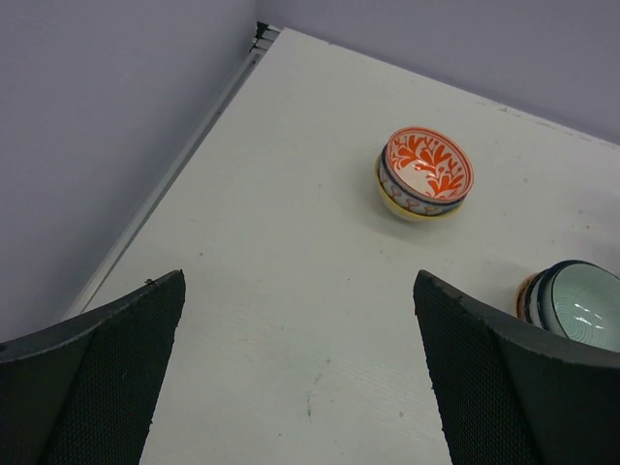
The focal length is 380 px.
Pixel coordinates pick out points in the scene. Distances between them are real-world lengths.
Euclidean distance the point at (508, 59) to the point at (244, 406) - 64.5cm
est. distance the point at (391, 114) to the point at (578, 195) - 31.6cm
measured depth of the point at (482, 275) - 48.7cm
